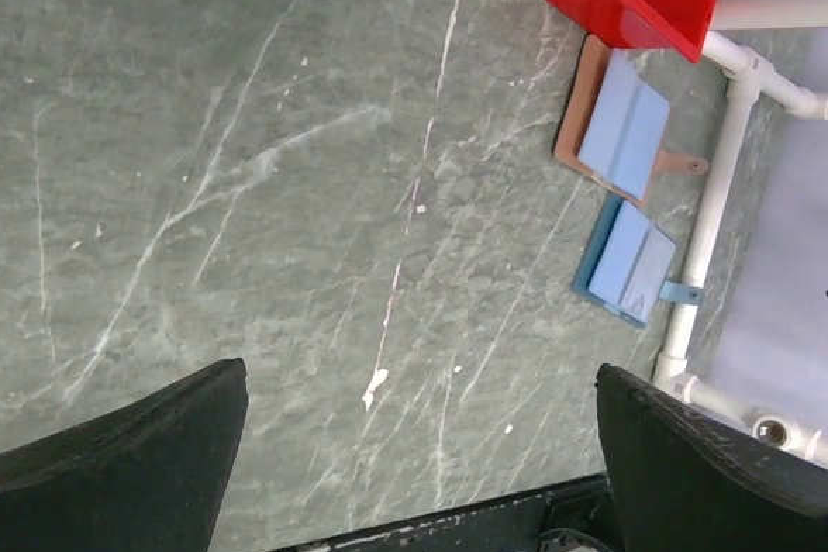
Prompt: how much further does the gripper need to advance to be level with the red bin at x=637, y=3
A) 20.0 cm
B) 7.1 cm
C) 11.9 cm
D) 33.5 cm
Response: D

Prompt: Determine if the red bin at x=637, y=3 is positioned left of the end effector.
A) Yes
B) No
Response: B

